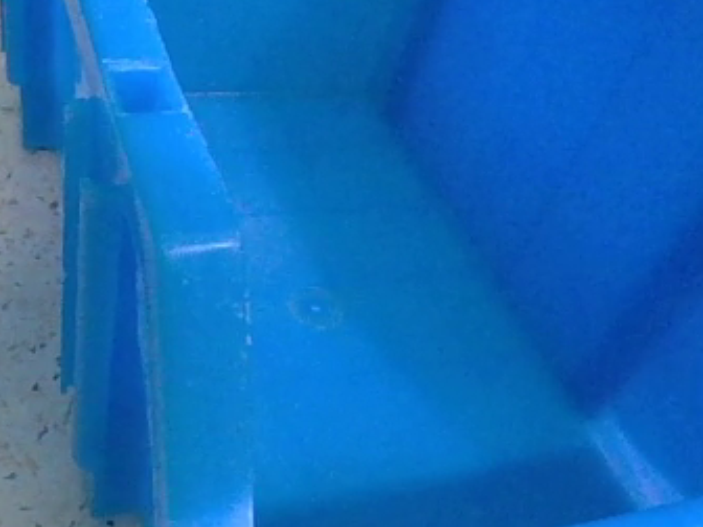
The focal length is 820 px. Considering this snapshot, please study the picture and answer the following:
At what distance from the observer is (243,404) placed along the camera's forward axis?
9.8cm

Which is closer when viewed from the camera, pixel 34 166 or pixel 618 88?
pixel 618 88

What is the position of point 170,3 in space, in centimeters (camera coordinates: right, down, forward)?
(-6.2, -8.9, 27.3)

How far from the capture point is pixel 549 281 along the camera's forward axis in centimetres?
24.7

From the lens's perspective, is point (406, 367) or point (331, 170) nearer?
point (406, 367)

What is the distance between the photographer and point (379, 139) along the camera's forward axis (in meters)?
0.310

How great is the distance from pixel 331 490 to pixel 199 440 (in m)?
0.108

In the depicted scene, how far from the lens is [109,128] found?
106 millimetres

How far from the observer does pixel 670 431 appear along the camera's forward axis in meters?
0.213

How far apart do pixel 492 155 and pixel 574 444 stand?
3.62 inches

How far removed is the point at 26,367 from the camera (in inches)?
8.02

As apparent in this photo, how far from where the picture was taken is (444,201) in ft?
0.955

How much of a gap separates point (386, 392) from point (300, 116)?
123mm

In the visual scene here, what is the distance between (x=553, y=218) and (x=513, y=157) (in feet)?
0.082

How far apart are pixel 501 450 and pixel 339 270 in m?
0.072

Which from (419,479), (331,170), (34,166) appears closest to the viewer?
(419,479)

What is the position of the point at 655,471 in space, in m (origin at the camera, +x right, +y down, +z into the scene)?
(0.076, 0.053, 0.218)

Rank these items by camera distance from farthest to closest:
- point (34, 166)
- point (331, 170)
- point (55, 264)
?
point (331, 170)
point (34, 166)
point (55, 264)

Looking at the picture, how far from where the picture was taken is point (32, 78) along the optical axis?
0.782ft

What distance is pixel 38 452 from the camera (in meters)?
0.187

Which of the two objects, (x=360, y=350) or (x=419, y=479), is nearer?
(x=419, y=479)

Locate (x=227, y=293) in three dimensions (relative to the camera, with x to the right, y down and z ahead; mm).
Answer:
(-15, 4, 94)

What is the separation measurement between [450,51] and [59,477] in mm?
186
